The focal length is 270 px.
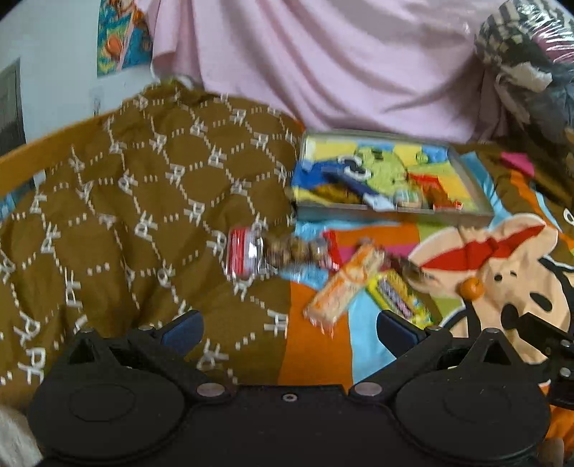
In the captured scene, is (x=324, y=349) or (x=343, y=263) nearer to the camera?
(x=324, y=349)

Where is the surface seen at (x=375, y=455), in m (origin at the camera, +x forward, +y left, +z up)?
(0.038, -0.016, -0.040)

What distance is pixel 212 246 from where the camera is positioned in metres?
0.31

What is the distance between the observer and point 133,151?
33.3 cm

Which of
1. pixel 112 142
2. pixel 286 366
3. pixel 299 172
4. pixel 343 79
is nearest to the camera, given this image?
pixel 286 366

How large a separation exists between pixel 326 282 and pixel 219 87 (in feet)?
1.61

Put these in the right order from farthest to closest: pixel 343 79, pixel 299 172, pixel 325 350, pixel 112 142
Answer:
1. pixel 343 79
2. pixel 299 172
3. pixel 112 142
4. pixel 325 350

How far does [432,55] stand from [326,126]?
373mm

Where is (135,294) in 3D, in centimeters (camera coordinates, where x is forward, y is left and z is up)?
(22.5, 14.8, -4.5)

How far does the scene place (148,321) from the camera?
0.23 meters

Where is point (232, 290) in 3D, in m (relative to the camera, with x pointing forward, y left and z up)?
(0.294, 0.064, -0.047)

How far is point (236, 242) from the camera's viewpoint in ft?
1.08

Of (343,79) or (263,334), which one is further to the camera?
(343,79)

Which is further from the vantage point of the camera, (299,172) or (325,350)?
(299,172)

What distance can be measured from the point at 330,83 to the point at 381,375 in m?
0.62

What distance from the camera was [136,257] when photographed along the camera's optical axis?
26.2 cm

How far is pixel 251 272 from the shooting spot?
12.54 inches

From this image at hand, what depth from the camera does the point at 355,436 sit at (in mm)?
45

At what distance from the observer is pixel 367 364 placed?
0.25 metres

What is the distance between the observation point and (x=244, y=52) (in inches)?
18.85

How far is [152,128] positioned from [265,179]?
20.9 cm

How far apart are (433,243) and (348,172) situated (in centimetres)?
21.1

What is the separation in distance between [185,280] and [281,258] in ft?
0.38
